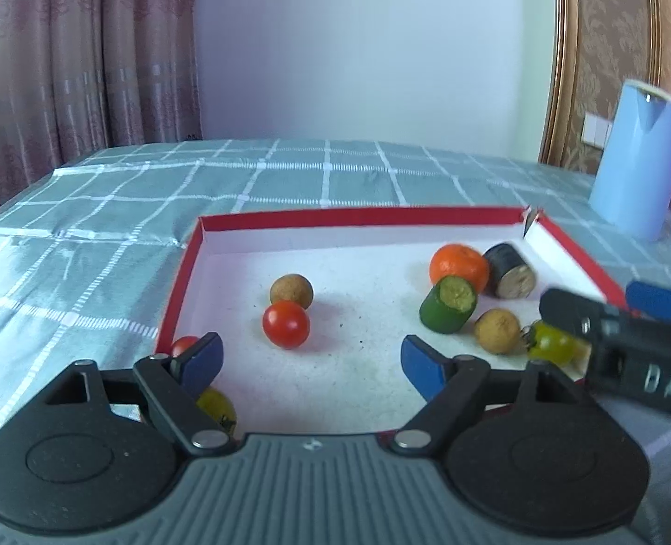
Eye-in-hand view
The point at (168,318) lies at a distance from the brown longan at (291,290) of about 7.6 centimeters.
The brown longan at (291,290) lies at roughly 21.0 centimeters from the camera.
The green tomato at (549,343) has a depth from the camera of 17.8 centimeters.
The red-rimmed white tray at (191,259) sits 22.9 centimeters from the camera.
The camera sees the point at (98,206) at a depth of 34.3 centimeters.
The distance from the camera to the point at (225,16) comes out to 94.2 centimeters.
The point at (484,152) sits 102.3 centimeters from the camera.
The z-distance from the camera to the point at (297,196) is 38.6 centimeters.
